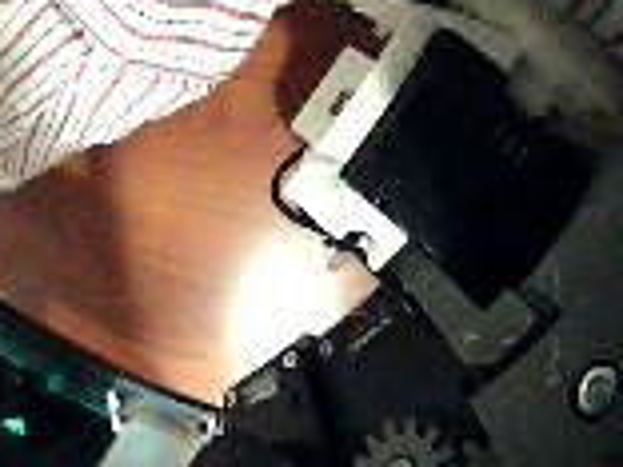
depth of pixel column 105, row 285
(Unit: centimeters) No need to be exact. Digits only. 17
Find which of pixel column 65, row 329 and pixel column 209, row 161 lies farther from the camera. pixel column 65, row 329
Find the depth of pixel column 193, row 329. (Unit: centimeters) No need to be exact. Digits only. 19
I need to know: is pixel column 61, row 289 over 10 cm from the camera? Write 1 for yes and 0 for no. 1
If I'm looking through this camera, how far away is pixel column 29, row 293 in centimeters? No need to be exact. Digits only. 18
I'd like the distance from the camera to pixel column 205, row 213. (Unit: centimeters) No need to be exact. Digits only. 15
